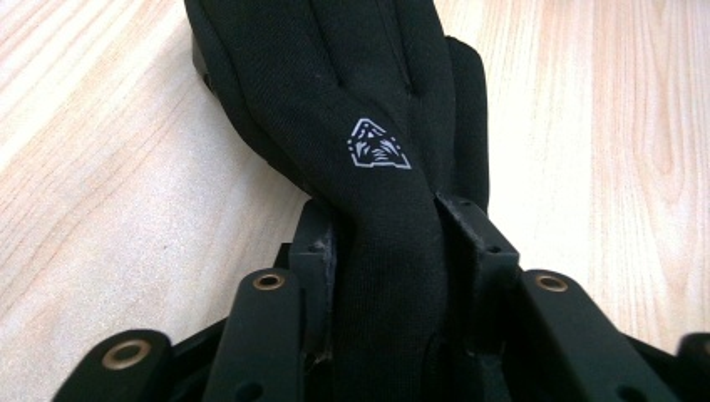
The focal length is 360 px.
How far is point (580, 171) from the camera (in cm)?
14.6
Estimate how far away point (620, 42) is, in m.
0.183
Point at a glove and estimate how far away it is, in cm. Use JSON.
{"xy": [385, 243], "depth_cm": 8.0}
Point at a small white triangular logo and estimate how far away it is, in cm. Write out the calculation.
Position in the image: (380, 146)
Edge pixels: (347, 141), (397, 143)
Span in pixels = sqrt((397 - 347)^2 + (143 - 141)^2) = 50 px
True span ≈ 1.2 cm
Depth = focal length * true span / span in pixels = 360 * 1.2 / 50 = 8.6 cm
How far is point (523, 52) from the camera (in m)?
0.165
